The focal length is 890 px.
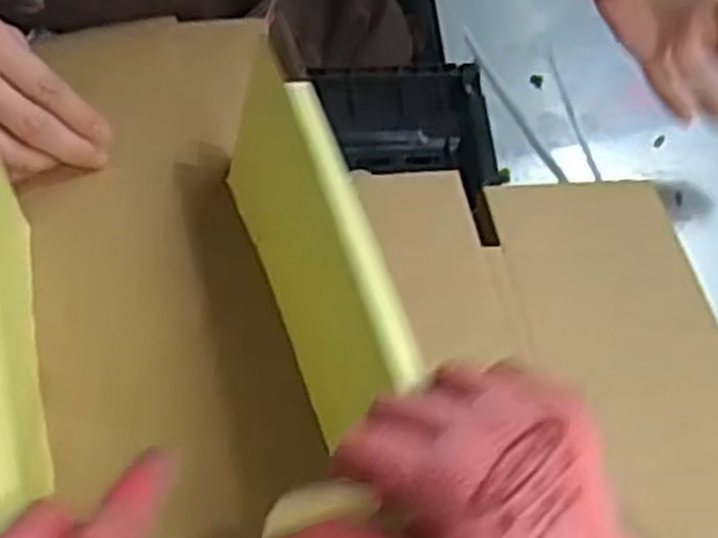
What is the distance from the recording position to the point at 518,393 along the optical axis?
29.6 cm

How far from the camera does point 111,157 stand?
21.44 inches

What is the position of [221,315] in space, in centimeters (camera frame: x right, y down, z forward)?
(-7.5, 2.5, 47.6)

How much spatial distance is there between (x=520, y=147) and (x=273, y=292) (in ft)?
0.998

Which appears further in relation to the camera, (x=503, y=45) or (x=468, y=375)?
(x=503, y=45)

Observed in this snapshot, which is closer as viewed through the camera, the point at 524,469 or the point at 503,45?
the point at 524,469

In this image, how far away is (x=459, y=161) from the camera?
2.056ft

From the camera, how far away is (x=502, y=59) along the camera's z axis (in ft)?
2.564

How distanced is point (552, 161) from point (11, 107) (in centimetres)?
40.4

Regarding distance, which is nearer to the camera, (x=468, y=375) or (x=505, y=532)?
(x=505, y=532)

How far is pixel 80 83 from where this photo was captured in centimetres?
59.3

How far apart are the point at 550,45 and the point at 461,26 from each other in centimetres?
8.2

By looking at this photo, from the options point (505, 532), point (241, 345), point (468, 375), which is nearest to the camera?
point (505, 532)

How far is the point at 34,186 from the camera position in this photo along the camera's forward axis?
525mm

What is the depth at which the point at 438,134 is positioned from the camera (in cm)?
64.0

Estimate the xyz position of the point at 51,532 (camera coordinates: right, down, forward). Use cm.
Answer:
(-9.9, 8.5, 27.3)

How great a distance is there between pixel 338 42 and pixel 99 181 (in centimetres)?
29.2

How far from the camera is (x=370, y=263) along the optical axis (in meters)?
0.362

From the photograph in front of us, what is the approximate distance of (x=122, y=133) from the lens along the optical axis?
0.561 m

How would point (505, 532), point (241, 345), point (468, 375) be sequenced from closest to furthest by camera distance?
point (505, 532) → point (468, 375) → point (241, 345)

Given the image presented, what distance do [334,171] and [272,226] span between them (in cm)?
10.4

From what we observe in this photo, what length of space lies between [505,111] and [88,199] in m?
0.361

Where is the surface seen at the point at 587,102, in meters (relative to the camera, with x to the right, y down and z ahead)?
(0.182, -0.133, 0.750)
